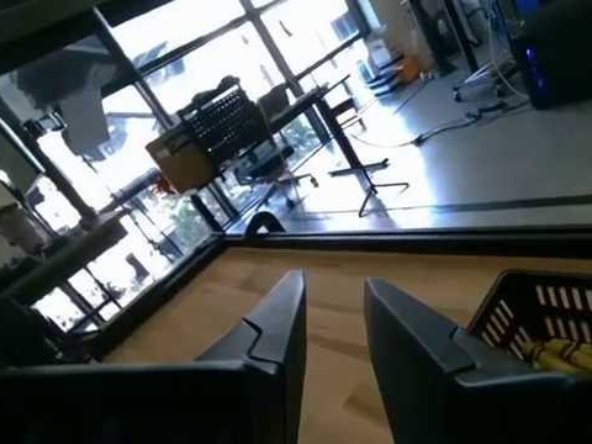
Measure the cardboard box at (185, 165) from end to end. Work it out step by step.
Physical span ≈ 38.8 cm
Endpoints: (164, 133), (200, 188)
Span in the image = √((200 − 164)² + (188 − 133)²) = 66 px
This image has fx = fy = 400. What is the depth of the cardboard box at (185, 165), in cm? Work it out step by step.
Depth = focal length × physical span / span in the image = 400 × 38.8 / 66 = 235.2 cm
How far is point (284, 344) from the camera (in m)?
0.067
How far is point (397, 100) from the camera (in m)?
4.726
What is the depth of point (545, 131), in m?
2.360
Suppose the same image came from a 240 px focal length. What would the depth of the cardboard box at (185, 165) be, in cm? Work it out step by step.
Depth = focal length × physical span / span in the image = 240 × 38.8 / 66 = 141.1 cm
